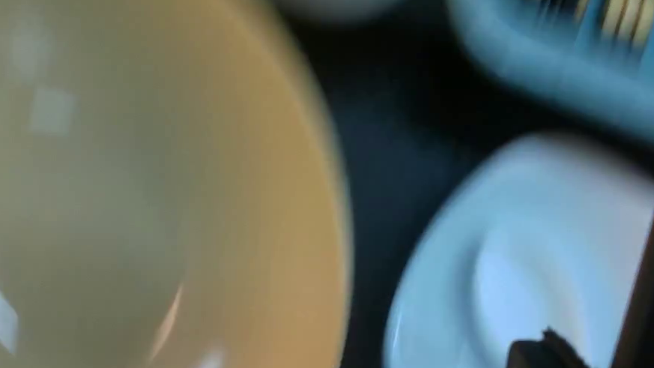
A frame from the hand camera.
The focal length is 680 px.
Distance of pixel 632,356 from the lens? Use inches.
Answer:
about 4 in
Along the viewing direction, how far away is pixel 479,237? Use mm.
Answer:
about 300 mm
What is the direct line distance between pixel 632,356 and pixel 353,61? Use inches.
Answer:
about 9 in
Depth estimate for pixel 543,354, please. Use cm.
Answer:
about 11 cm
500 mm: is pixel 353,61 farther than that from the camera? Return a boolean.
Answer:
false
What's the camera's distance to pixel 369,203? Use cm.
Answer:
about 30 cm
